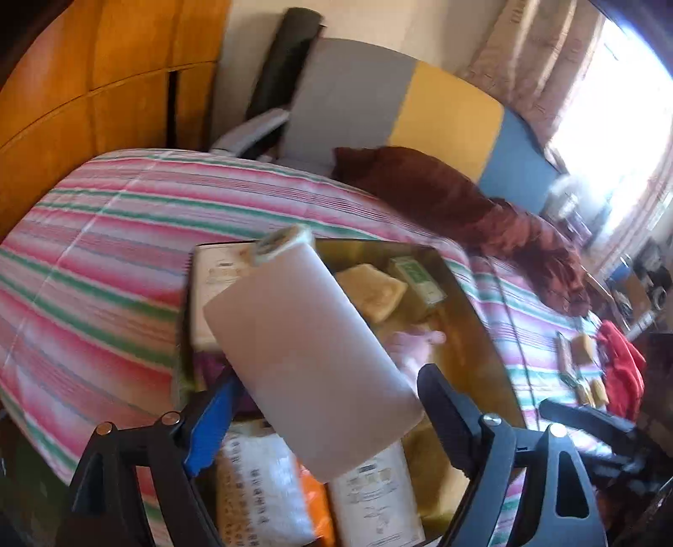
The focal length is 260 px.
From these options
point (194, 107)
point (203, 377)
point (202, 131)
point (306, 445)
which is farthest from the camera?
point (202, 131)

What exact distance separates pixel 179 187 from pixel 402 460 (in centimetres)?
44.5

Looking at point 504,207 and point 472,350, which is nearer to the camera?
point 472,350

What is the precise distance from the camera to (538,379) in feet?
0.93

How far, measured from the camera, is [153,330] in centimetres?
20.2

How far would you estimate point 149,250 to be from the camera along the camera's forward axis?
0.25 meters

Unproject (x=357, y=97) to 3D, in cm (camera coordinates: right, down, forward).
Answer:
(9.4, -68.2, 70.5)

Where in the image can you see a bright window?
(623, 105)

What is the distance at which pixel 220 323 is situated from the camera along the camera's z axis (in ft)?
0.33

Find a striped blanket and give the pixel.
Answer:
[105, 253]

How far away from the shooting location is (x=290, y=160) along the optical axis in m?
0.87

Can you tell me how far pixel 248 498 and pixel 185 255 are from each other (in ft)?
0.84

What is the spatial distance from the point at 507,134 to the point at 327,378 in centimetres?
110.7

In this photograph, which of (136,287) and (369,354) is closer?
(369,354)

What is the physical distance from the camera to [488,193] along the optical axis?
0.83 m

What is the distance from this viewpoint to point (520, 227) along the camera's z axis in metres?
0.37

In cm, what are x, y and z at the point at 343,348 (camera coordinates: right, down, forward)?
(0.5, 2.1, 9.8)

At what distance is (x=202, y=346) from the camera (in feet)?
0.53

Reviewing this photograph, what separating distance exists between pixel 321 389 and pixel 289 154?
3.169ft
